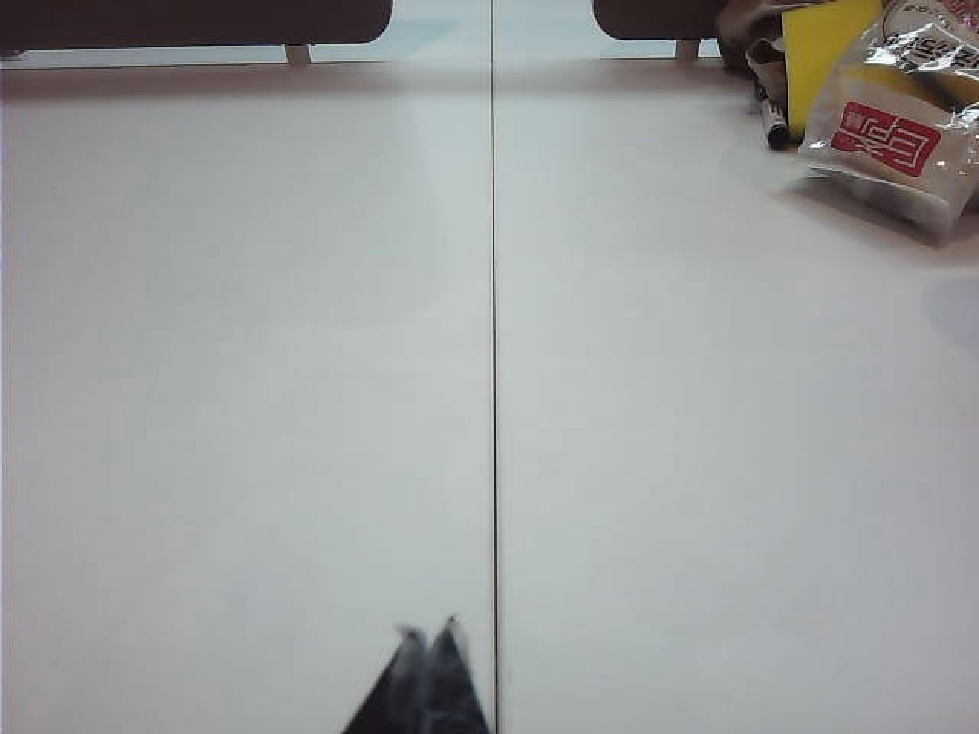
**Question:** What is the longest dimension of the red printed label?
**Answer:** 57 millimeters

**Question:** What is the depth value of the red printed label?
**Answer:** 407 millimeters

